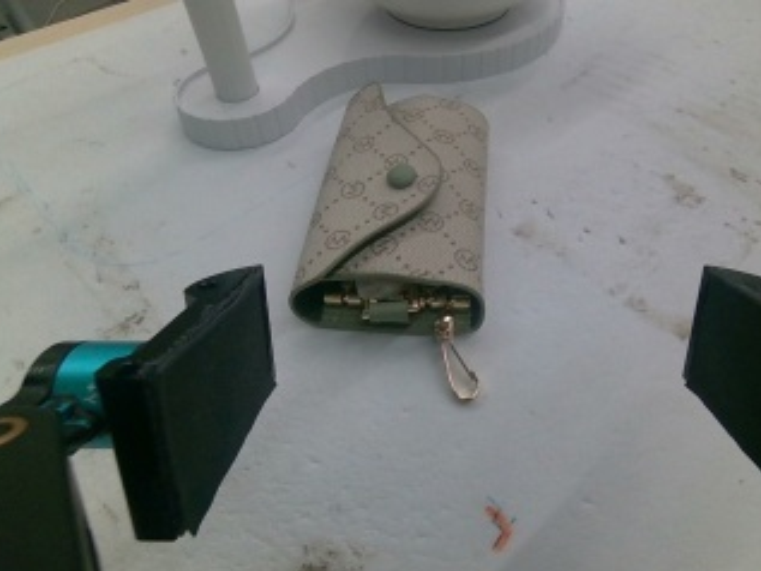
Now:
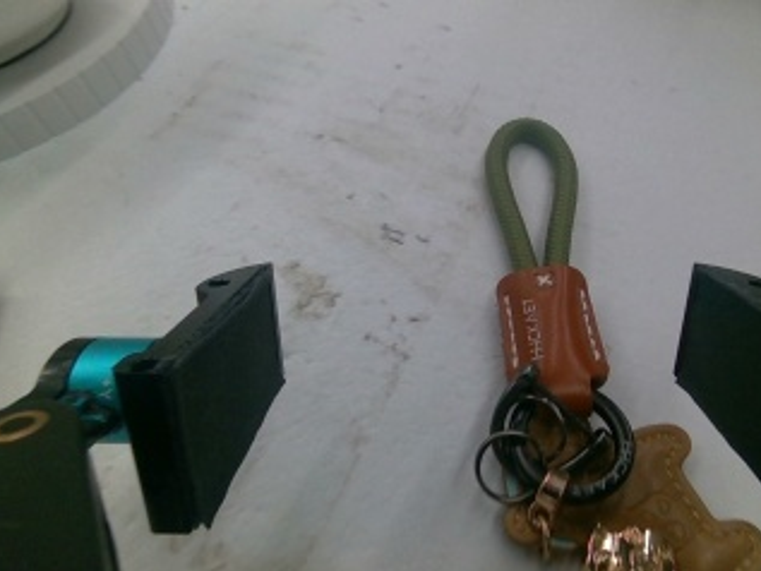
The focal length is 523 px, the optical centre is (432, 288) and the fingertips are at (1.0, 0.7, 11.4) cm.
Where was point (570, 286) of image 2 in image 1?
out of view
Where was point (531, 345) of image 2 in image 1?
out of view
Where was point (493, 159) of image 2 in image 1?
out of view
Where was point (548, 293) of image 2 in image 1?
out of view
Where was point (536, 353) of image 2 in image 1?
out of view
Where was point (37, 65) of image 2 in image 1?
[491, 32]
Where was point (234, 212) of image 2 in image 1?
[625, 139]
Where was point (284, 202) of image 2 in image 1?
[659, 142]
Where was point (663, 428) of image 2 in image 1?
out of view
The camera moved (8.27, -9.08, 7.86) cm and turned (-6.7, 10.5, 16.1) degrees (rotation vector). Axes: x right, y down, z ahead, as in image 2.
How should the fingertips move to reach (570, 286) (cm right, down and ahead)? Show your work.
Same point in image 1: out of view, so can't triangulate
Depth ≈ 13.5 cm
Right of the camera = (x − centre x) × depth / focal length = (570 − 432) × 13.5 / 523 = 3.6 cm
Down from the camera = (y − centre y) × depth / focal length = (286 − 288) × 13.5 / 523 = -0.1 cm
From the fingertips = (right, down, depth) − fingertips = (3.6, -0.1, 13.5) − (1.0, 0.7, 11.4) = (2.6, -0.8, 2.1) cm
If I closed now, would that point be between the fingertips? no
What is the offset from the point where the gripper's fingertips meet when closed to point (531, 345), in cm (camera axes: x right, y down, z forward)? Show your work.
Same point in image 1: out of view, so can't triangulate
Depth ≈ 12.6 cm
Right of the camera = (x − centre x) × depth / focal length = (531 − 432) × 12.6 / 523 = 2.4 cm
Down from the camera = (y − centre y) × depth / focal length = (345 − 288) × 12.6 / 523 = 1.4 cm
From the fingertips = (right, down, depth) − fingertips = (2.4, 1.4, 12.6) − (1.0, 0.7, 11.4) = (1.4, 0.7, 1.2) cm
If I closed now, would that point be between the fingertips? maybe
